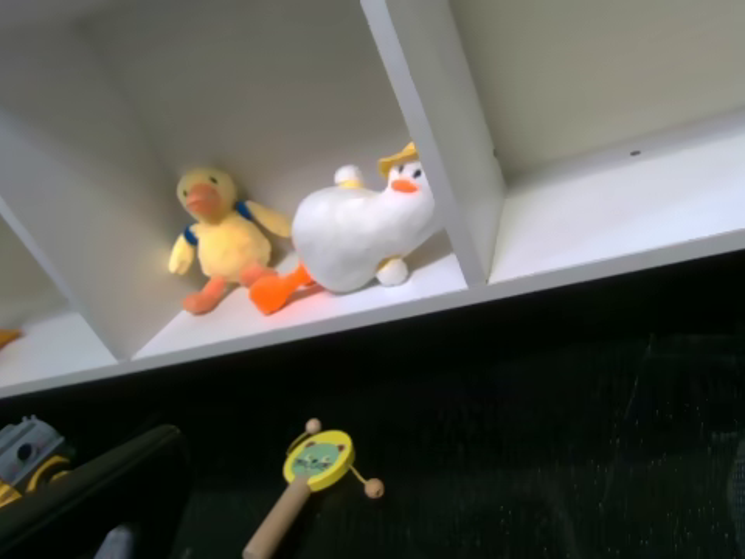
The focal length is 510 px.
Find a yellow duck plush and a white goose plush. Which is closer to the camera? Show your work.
Yellow duck plush: at (228, 241), depth ≈ 46.0 cm
White goose plush: at (360, 227), depth ≈ 34.4 cm
Depths: 34.4 < 46.0
Closer: white goose plush
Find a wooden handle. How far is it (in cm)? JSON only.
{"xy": [270, 533], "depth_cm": 30.4}
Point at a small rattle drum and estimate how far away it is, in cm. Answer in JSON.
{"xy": [318, 452], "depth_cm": 36.1}
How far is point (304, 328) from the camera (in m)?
0.363
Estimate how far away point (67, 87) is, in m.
0.426
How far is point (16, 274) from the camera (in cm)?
69.7
